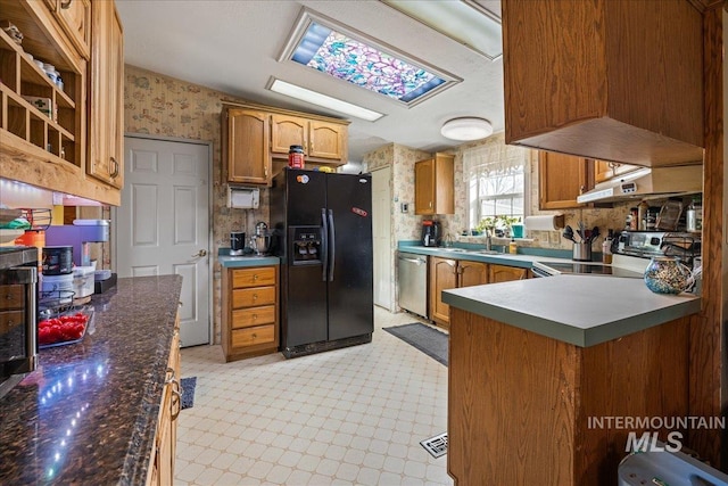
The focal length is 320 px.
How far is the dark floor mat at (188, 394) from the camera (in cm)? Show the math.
Endpoints: (188, 377), (190, 408)
Actual size ≈ 22.9 cm
Size in the image = √((190 - 188)² + (408 - 377)²) = 31 px
Depth = focal length · actual size / size in the image = 320 · 22.9 / 31 = 236.4 cm
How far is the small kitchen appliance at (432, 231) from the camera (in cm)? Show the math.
Endpoints: (431, 218), (431, 246)
Actual size ≈ 40.1 cm
Size in the image = 246 - 218 = 28 px
Depth = focal length · actual size / size in the image = 320 · 40.1 / 28 = 458.3 cm
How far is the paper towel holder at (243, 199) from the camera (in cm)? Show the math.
Endpoints: (227, 197), (259, 197)
Actual size ≈ 33.5 cm
Size in the image = 259 - 227 = 32 px
Depth = focal length · actual size / size in the image = 320 · 33.5 / 32 = 335.0 cm
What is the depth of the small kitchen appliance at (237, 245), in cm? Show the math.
Endpoints: (237, 231), (237, 255)
Actual size ≈ 24.8 cm
Size in the image = 255 - 231 = 24 px
Depth = focal length · actual size / size in the image = 320 · 24.8 / 24 = 330.7 cm
